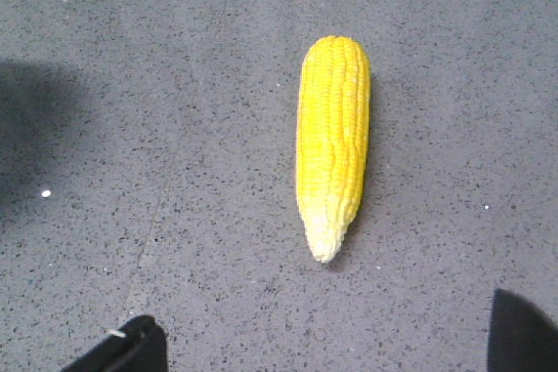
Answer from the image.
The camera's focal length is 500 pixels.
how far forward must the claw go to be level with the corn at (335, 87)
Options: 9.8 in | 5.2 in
9.8 in
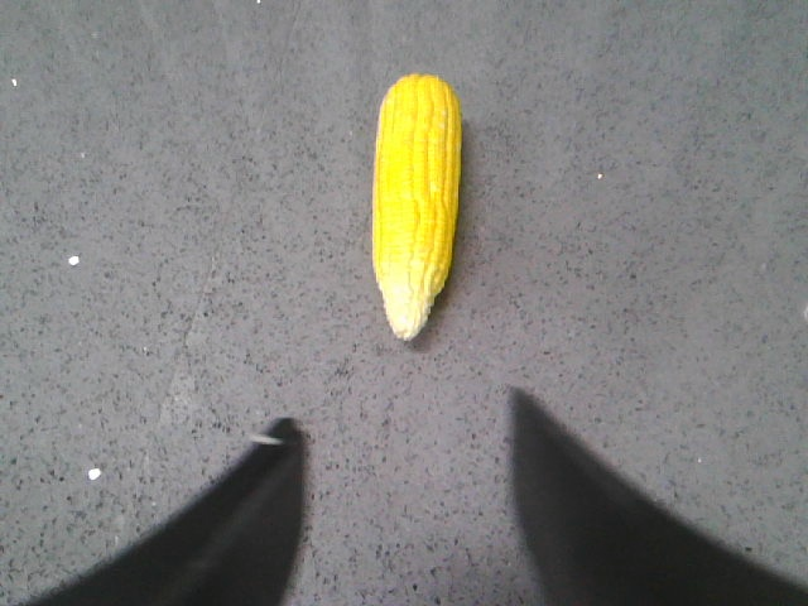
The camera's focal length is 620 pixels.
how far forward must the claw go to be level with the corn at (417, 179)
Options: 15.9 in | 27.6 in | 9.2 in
9.2 in
